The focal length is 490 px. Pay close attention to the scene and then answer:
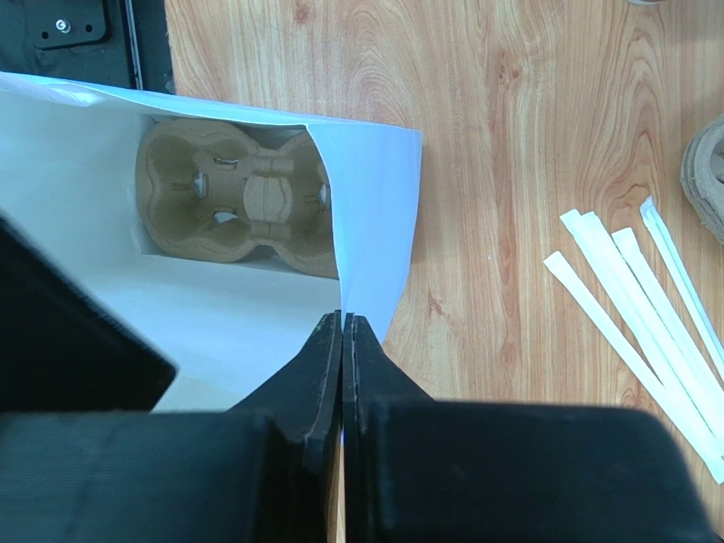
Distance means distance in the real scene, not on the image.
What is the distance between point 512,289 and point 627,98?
0.172m

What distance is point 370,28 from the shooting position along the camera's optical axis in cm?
39.0

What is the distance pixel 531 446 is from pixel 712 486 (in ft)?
1.673

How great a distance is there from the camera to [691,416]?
1.352 feet

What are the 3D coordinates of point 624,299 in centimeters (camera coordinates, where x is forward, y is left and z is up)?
(40.2, -21.4, -2.3)

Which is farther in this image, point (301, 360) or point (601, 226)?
point (601, 226)

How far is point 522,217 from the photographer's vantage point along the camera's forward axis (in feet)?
1.317

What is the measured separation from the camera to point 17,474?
0.031 meters

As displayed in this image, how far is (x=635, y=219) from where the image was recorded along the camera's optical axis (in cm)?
39.5

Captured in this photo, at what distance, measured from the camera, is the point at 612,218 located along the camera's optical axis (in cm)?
39.7

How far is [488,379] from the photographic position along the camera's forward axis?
1.385ft

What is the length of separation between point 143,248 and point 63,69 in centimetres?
17.7

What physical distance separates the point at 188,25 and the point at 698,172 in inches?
15.85

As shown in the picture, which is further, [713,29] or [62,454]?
[713,29]

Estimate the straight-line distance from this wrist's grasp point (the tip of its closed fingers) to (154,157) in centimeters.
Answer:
28.0

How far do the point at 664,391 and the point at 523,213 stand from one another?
0.621 ft

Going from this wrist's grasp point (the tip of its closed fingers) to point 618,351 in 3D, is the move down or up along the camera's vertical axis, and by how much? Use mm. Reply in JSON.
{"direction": "down", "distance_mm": 49}

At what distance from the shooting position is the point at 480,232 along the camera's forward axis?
1.331 feet

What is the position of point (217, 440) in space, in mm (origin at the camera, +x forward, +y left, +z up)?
(33, 10, -11)

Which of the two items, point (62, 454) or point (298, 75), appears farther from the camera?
point (298, 75)

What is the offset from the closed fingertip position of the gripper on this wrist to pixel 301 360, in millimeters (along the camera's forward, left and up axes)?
(-45, 6, -2)

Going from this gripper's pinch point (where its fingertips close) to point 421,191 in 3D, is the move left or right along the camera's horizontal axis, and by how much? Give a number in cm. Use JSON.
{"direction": "right", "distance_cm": 5.5}

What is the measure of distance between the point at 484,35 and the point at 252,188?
218mm

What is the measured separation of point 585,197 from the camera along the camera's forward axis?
0.396m

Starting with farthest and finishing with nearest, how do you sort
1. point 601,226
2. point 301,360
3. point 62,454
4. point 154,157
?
point 601,226
point 154,157
point 301,360
point 62,454

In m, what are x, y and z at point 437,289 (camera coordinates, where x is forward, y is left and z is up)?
(0.415, -0.063, -0.016)

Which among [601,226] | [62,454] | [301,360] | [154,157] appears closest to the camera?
[62,454]
